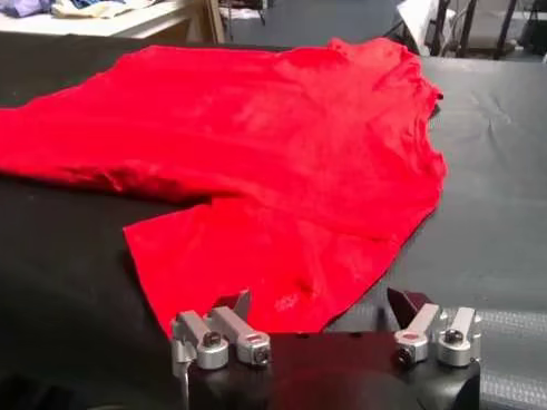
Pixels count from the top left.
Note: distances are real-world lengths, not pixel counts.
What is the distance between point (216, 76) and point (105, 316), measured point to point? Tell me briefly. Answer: Looks like 35.0 cm.
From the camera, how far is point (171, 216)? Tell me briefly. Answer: 29.3 cm or so.
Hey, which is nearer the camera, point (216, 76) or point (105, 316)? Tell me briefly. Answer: The closer one is point (105, 316).
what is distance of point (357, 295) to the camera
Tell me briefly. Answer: Maybe 23.3 cm.
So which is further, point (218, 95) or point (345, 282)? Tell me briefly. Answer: Point (218, 95) lies farther out.
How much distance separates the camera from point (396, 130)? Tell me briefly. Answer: Estimated at 37.2 cm.
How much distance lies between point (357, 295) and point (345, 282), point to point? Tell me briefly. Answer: About 1.2 cm, straight-line.
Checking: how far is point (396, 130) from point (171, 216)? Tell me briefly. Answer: About 23.7 cm.
